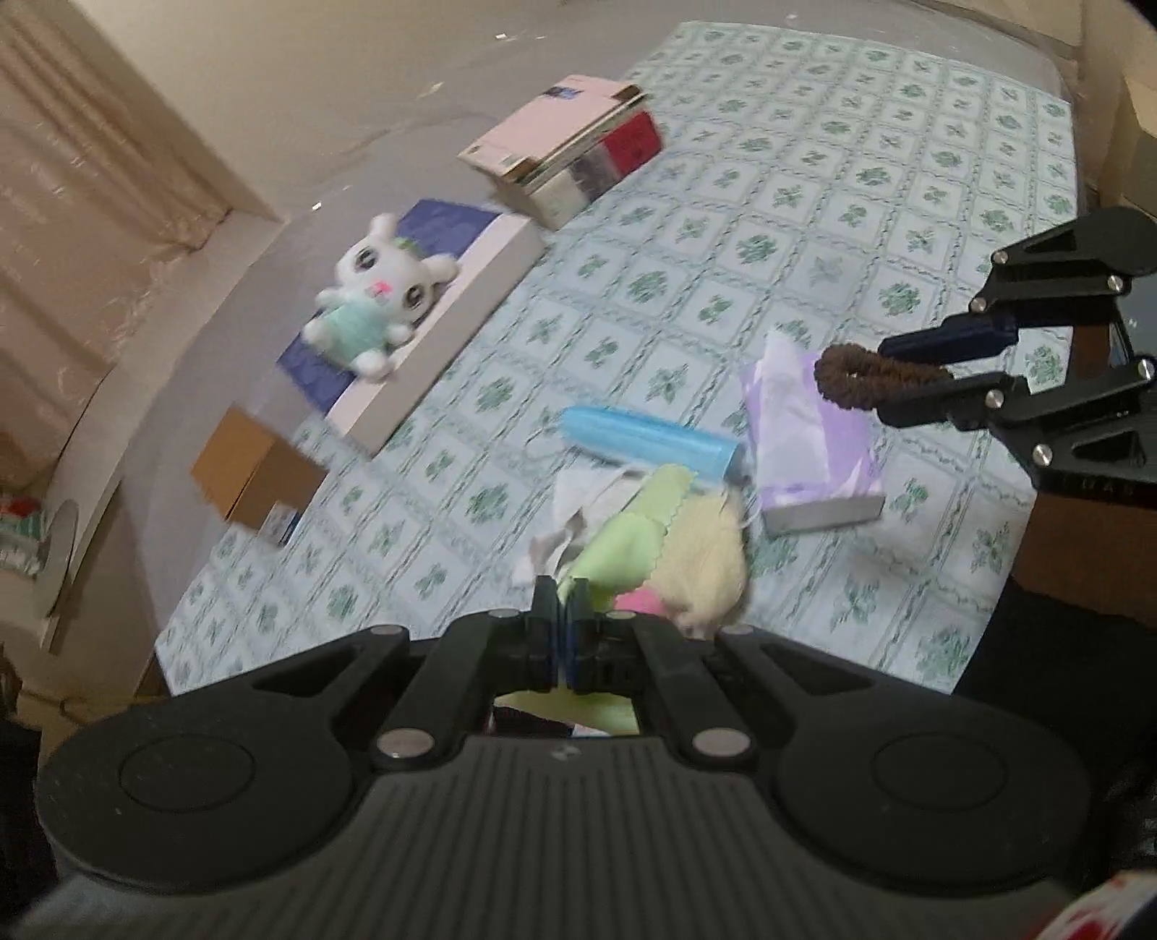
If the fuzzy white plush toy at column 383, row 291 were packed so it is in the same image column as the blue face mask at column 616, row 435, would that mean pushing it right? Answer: yes
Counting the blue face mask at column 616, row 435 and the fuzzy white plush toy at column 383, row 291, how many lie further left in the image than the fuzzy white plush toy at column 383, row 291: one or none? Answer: none
